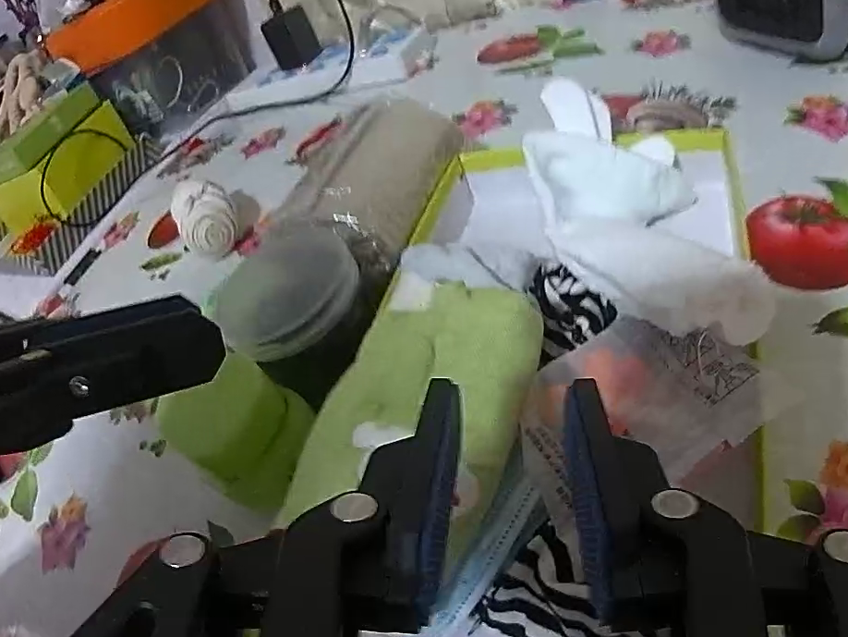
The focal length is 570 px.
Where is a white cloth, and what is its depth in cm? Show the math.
Pixel: (660, 278)
Edge pixels: (645, 318), (674, 236)
Span in the image = √((674 − 645)² + (318 − 236)²) = 87 px
True span ≈ 2.9 cm
Depth = focal length × true span / span in the image = 570 × 2.9 / 87 = 19.0 cm
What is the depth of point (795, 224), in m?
0.255
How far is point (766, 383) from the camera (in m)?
0.163
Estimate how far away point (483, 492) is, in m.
0.151
